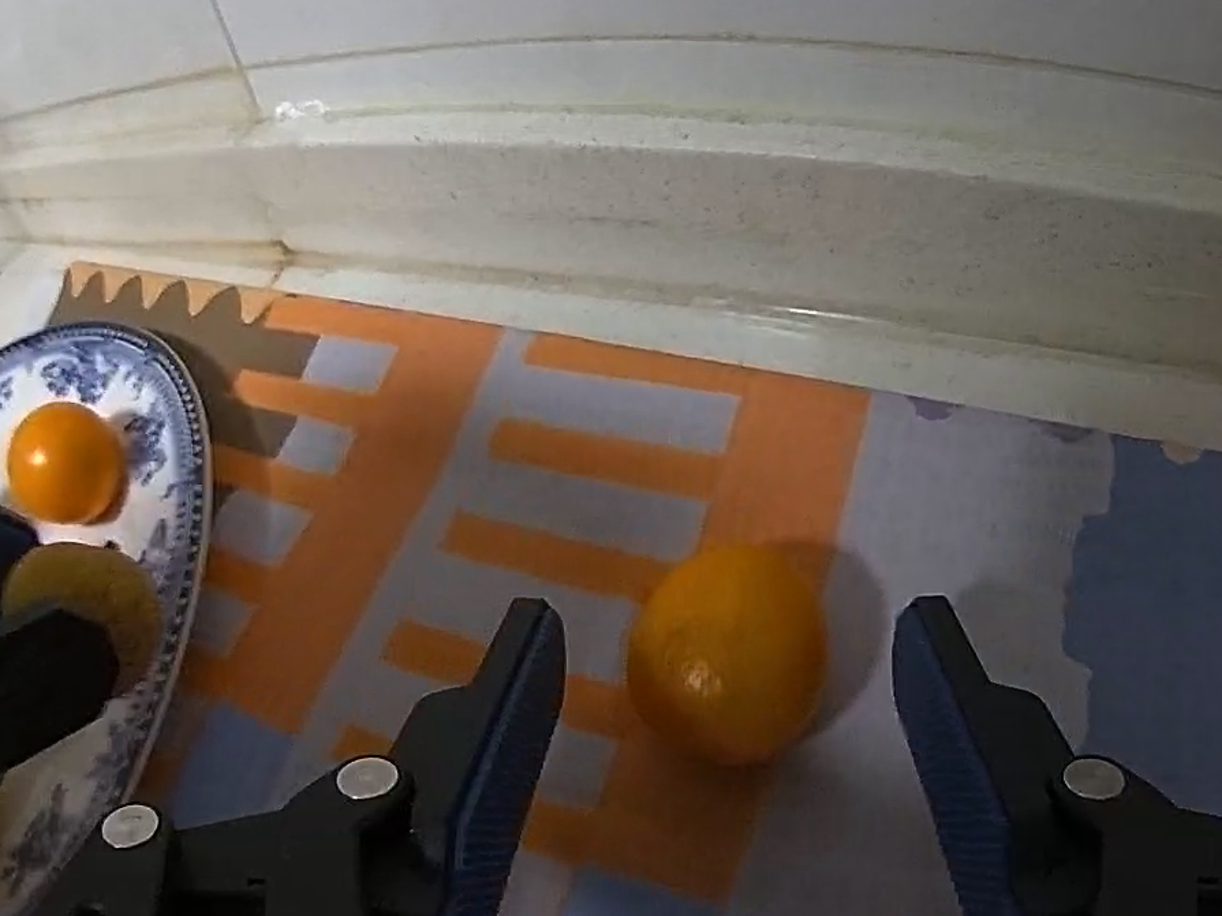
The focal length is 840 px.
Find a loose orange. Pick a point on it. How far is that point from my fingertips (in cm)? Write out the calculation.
Where the fingertips would meet: pixel (736, 623), depth ~ 12.9 cm
Loose orange: pixel (729, 654), depth ~ 11.7 cm
Ahead = object depth - fingertip depth = 11.7 - 12.9 = -1.2 cm
Right of the fingertips ~ -0.1 cm
Down from the fingertips ~ 0.1 cm
Total distance = sqrt(ahead**2 + right**2 + down**2) = sqrt((-1.2)**2 + (-0.1)**2 + 0.1**2) = 1.2 cm
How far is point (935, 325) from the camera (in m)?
0.187
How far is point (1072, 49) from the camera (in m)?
0.145
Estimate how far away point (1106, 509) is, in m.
0.147
